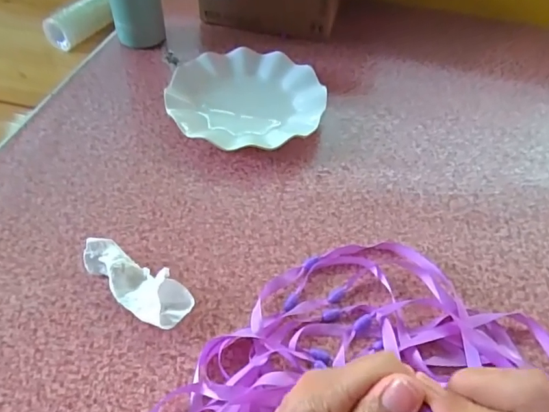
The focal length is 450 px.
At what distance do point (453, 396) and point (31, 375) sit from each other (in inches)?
11.40

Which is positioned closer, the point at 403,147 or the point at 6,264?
the point at 6,264

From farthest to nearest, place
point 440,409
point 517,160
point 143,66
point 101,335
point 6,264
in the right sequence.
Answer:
point 143,66, point 517,160, point 6,264, point 101,335, point 440,409

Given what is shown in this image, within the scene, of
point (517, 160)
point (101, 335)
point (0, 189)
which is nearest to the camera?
point (101, 335)

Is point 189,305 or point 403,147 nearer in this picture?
point 189,305

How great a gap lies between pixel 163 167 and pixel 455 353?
323 mm

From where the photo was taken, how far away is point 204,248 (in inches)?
16.07

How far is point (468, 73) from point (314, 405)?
0.541 meters

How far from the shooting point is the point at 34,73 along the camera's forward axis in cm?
61.7

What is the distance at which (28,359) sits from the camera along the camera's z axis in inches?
13.21

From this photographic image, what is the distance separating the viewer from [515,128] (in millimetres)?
545

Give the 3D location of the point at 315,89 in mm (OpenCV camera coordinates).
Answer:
(49, -140, 541)

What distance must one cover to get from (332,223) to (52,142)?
31.0 cm

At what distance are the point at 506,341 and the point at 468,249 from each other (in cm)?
9.1

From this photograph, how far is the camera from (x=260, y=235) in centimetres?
42.2

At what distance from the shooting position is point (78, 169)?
46.0 centimetres

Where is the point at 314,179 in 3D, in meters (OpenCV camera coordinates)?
(0.042, -0.028, 0.472)

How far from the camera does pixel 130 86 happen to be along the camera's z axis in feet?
1.816

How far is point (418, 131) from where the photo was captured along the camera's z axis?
529mm

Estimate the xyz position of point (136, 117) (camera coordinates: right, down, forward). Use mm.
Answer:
(-160, -102, 517)

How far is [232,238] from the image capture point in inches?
16.44

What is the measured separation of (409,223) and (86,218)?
310 mm

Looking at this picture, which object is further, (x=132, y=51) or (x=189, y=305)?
(x=132, y=51)
